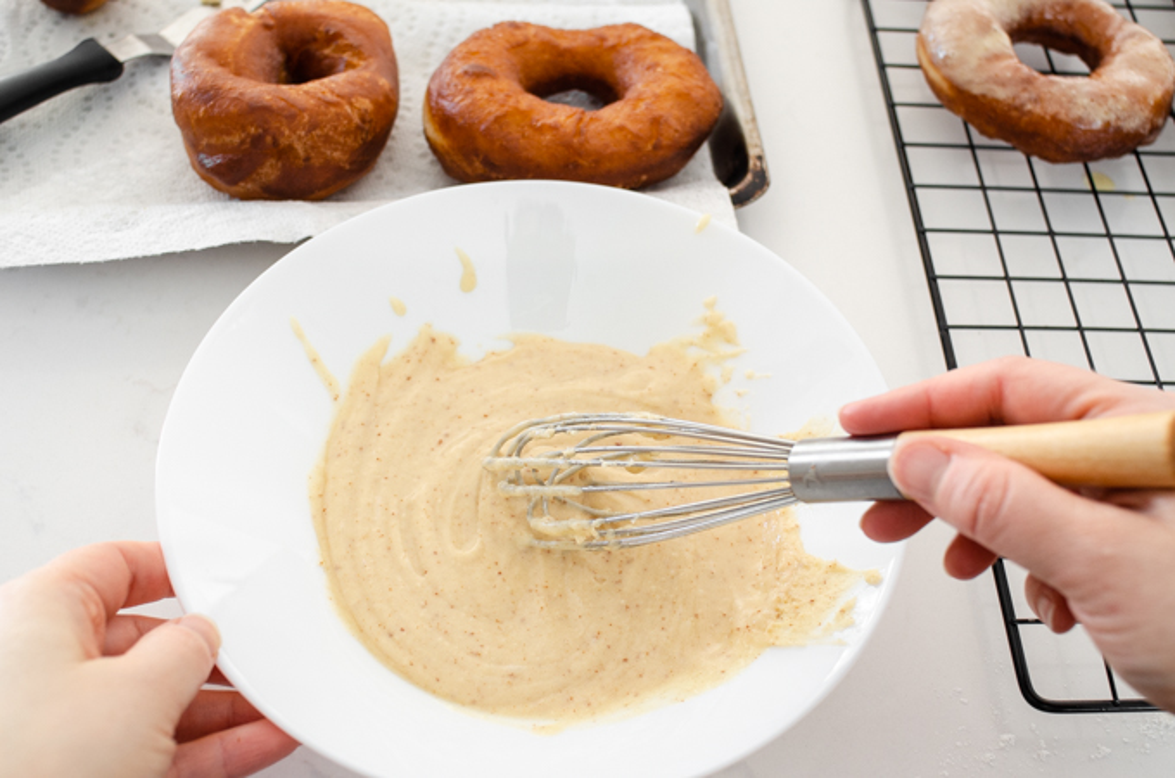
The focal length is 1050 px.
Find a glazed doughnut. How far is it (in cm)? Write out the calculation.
Pixel: (567, 137)
Endpoints: (425, 106), (719, 102)
Span in the image = √((719 - 425)² + (106 - 102)²) = 294 px
Real span ≈ 11.0 cm
Distance = focal length × real span / span in the image = 1050 × 11.0 / 294 = 39.3 cm
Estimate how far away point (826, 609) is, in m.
0.314
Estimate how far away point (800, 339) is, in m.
0.352
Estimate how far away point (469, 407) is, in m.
0.360
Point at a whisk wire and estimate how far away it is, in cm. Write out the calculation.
Pixel: (635, 459)
Endpoints: (486, 465), (787, 476)
Span in the image = √((787 - 486)² + (476 - 465)²) = 301 px
Real span ≈ 9.3 cm
Distance = focal length × real span / span in the image = 1050 × 9.3 / 301 = 32.4 cm
